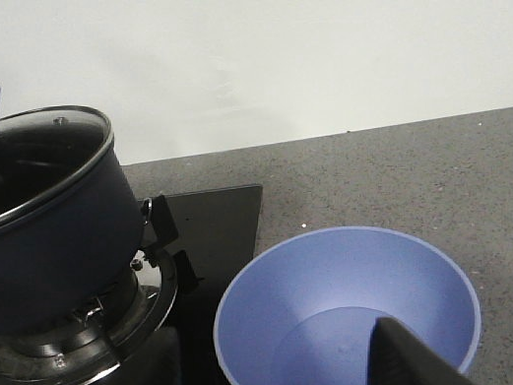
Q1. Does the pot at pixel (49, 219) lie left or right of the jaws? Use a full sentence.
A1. The lateral correction needed for the pot at pixel (49, 219) is to the left.

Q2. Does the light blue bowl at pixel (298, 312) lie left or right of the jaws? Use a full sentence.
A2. The lateral correction needed for the light blue bowl at pixel (298, 312) is to the right.

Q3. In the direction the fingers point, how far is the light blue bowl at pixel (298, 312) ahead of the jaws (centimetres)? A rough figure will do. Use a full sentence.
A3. The forward offset of the light blue bowl at pixel (298, 312) from the gripper's fingertips along the tool axis is 21 cm.

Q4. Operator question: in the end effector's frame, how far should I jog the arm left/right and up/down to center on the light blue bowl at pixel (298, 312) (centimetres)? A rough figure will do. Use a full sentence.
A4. The gripper should go 2 cm to the right and 11 cm down.

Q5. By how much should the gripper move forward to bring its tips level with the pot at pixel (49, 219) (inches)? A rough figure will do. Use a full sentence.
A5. The remaining forward travel before the fingers are even with the pot at pixel (49, 219) is 7 in.

